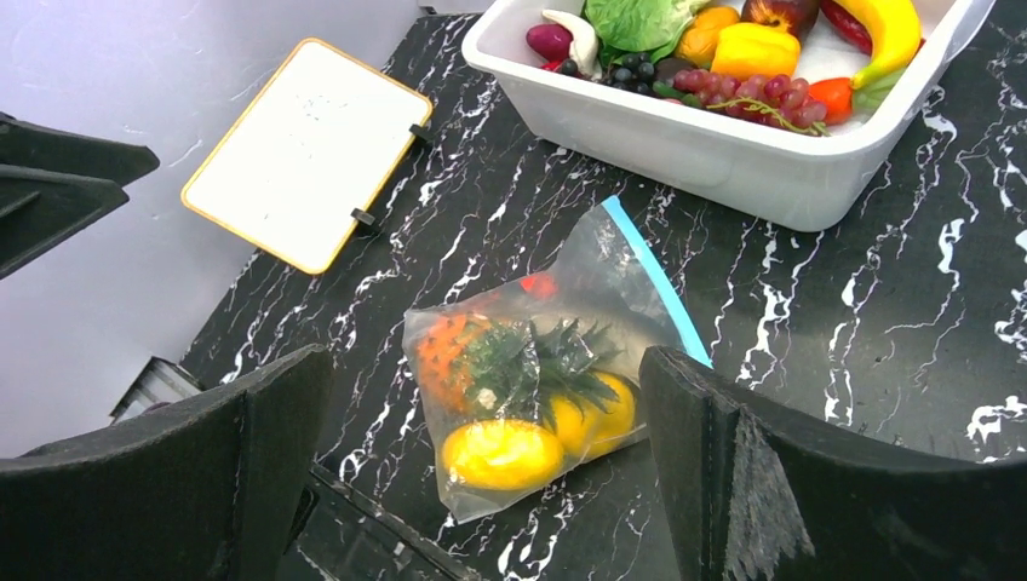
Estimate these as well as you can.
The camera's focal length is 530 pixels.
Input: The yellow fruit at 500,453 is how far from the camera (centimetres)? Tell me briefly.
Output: In this image, the depth of the yellow fruit at 500,453 is roughly 39.3 centimetres.
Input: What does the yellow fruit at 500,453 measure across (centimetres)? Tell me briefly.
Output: The estimated width of the yellow fruit at 500,453 is 5.1 centimetres.
